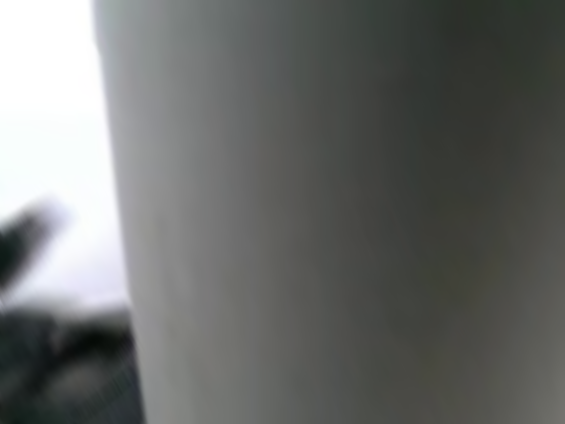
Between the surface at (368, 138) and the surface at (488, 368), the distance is 1 in.
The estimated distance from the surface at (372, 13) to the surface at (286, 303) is 1 in.
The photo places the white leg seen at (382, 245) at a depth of 2 in.
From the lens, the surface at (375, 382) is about 2 in away.
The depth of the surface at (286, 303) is 2 in.
